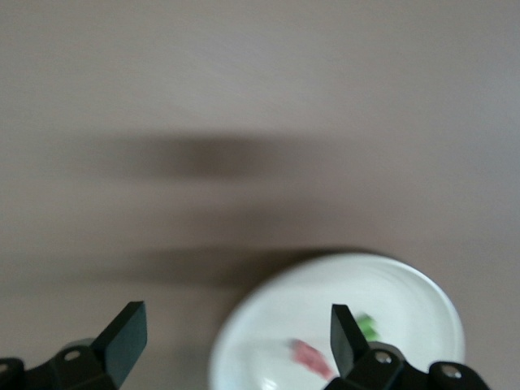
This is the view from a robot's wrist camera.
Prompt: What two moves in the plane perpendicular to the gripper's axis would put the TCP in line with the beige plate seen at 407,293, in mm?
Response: 128 mm to the right / 28 mm down

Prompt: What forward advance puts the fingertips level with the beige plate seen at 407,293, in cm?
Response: 8.3 cm

